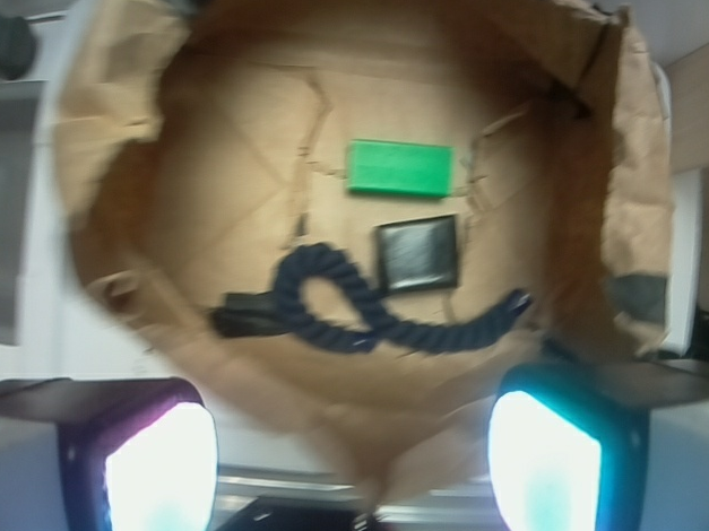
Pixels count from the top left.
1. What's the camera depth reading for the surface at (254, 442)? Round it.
22 cm
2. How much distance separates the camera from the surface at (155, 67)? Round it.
13 cm
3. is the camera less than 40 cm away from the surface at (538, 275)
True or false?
True
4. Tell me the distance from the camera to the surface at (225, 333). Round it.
21 cm
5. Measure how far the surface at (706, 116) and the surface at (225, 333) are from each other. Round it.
31 cm
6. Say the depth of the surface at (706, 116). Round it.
20 cm
